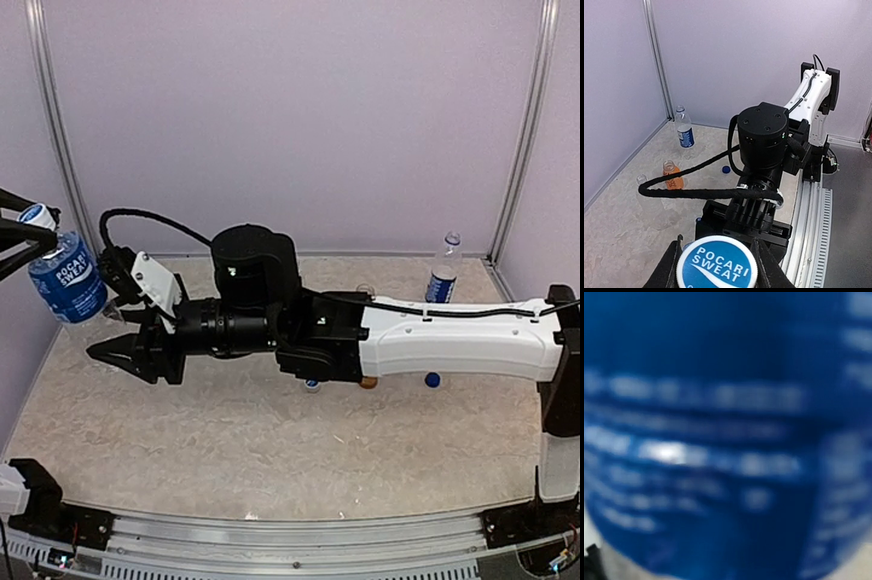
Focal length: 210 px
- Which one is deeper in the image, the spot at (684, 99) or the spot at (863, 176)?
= spot at (684, 99)
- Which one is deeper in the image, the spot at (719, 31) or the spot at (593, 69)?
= spot at (719, 31)
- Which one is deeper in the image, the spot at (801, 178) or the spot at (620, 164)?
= spot at (620, 164)
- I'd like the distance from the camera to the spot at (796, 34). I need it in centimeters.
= 71.3
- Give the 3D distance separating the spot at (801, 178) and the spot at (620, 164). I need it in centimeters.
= 76.0
